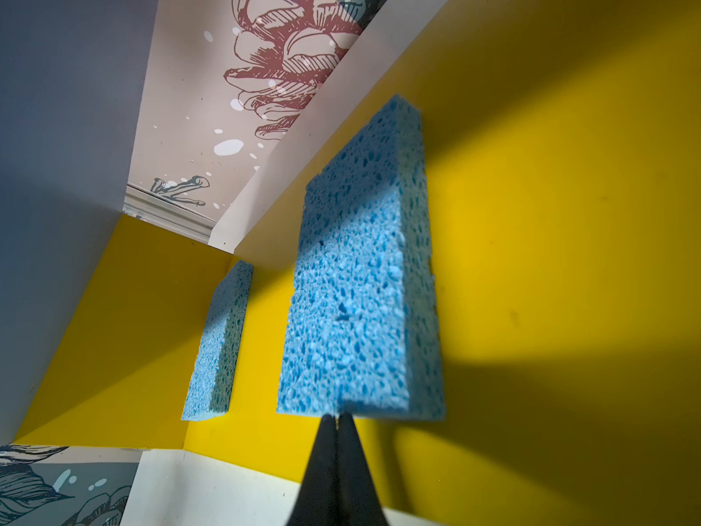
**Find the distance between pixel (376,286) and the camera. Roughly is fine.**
about 10 cm

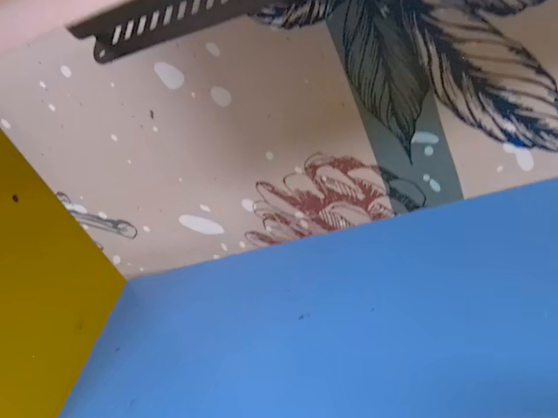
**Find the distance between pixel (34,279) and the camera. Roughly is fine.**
about 52 cm

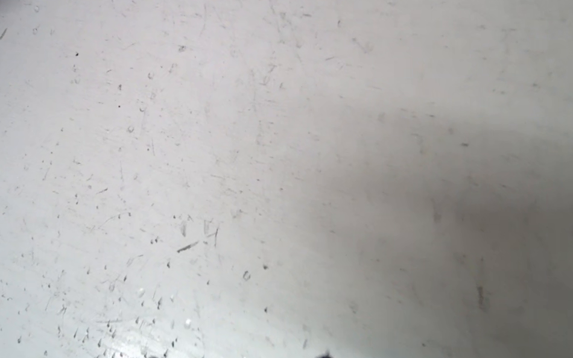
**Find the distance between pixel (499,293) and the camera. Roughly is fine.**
about 16 cm

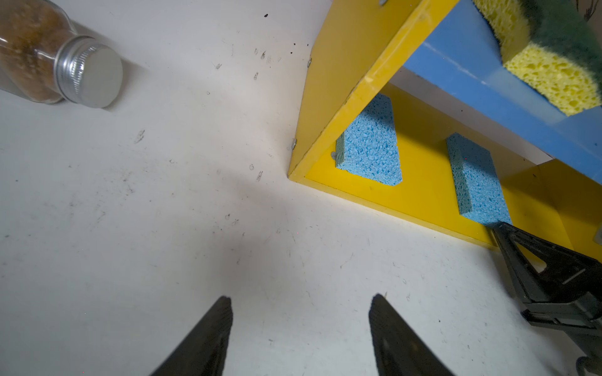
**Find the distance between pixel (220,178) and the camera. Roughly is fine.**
about 18 cm

